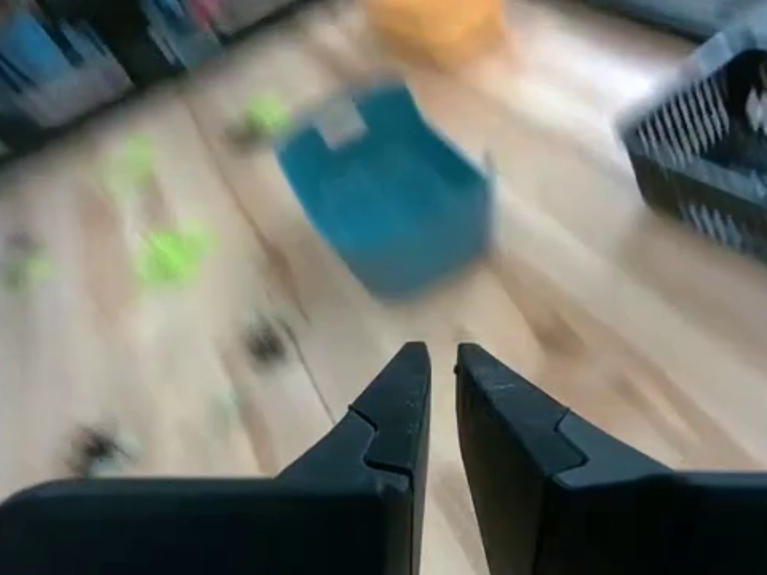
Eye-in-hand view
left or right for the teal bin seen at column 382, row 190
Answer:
That's left.
